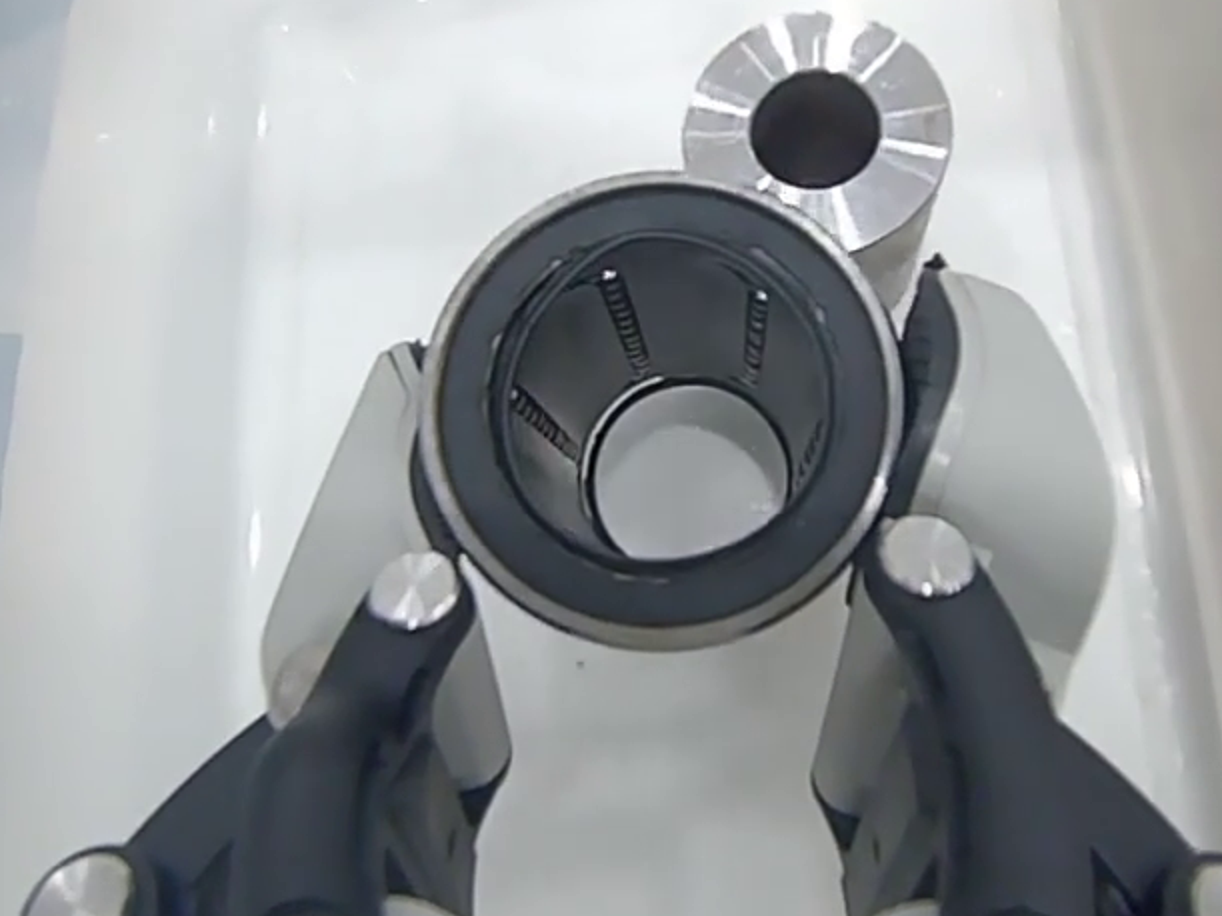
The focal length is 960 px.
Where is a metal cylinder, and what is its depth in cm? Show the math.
Pixel: (811, 111)
Opposite edges: (718, 53), (934, 198)
Size in pixels = sqrt((934 - 718)^2 + (198 - 53)^2) = 260 px
Physical size ≈ 3.8 cm
Depth = focal length * physical size / size in pixels = 960 * 3.8 / 260 = 14.0 cm
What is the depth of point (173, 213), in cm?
19.7
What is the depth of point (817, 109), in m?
0.138
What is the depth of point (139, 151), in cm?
18.9
